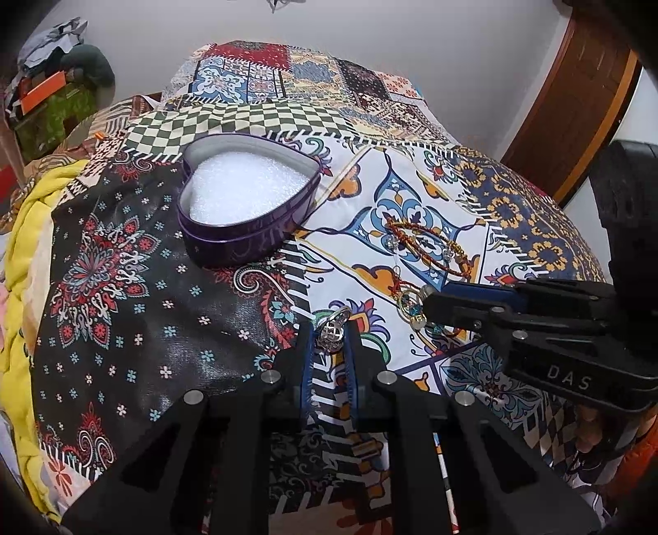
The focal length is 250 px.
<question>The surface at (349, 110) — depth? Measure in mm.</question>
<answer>Approximately 361 mm.</answer>
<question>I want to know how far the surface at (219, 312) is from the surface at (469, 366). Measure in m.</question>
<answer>The distance is about 0.150 m.</answer>
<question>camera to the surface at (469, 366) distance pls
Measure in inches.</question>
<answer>5.2 in, roughly.</answer>
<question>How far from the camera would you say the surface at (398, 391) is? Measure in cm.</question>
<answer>Its depth is about 7.0 cm.</answer>
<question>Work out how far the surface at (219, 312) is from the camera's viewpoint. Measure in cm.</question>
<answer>Looks like 12.2 cm.</answer>
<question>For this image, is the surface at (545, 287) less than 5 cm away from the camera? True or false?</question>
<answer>False</answer>
